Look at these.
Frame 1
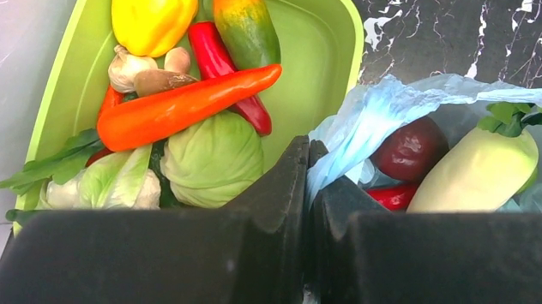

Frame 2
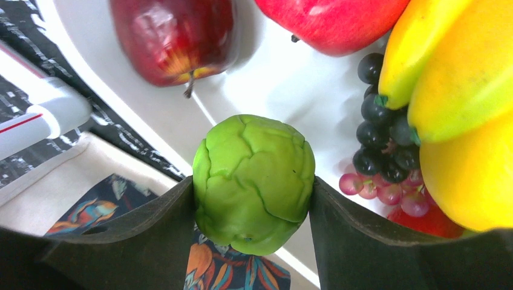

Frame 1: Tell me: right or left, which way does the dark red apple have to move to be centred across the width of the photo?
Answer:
left
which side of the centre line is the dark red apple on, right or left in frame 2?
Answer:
left
